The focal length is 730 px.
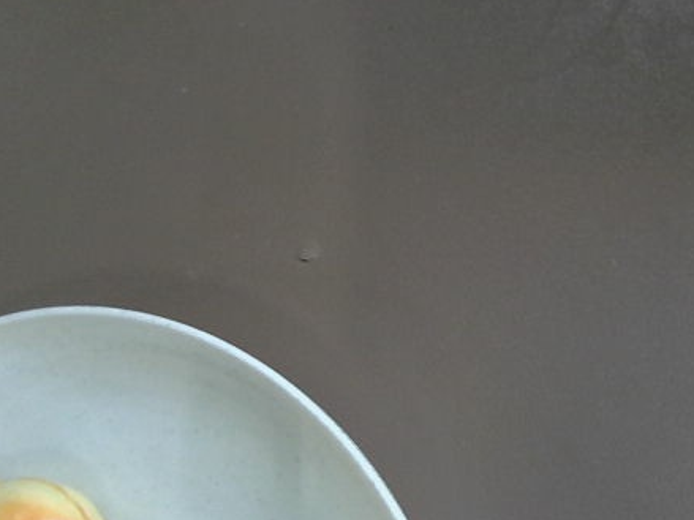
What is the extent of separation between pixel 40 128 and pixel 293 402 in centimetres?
12.4

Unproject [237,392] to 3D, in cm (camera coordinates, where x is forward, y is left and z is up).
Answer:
(19.7, 2.9, -3.6)

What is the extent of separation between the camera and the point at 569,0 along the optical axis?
196 mm

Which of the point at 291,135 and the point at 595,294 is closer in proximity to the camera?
the point at 595,294

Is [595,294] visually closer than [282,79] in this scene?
Yes

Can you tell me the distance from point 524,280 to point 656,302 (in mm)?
34

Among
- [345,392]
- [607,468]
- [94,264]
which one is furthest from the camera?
[94,264]

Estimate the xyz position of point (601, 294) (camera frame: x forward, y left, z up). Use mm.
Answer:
(184, -66, -9)

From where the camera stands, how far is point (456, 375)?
7.57 inches

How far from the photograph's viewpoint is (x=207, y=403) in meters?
0.200

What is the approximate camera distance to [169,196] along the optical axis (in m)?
0.224

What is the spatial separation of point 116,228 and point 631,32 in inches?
6.22

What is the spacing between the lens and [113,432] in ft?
0.683

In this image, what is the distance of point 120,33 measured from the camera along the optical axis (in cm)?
23.6

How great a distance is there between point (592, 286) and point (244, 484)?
0.106 metres

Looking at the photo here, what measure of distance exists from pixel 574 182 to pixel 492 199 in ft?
0.072

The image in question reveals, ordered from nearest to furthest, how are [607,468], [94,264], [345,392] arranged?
[607,468]
[345,392]
[94,264]

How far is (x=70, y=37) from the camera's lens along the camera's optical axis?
0.792ft

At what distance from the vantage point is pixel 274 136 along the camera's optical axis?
216 mm

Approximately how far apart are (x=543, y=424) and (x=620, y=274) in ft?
0.143

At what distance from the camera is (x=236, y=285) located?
214 mm

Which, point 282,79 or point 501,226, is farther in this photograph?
point 282,79

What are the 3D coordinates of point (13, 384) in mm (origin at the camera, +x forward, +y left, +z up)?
(213, 94, -35)
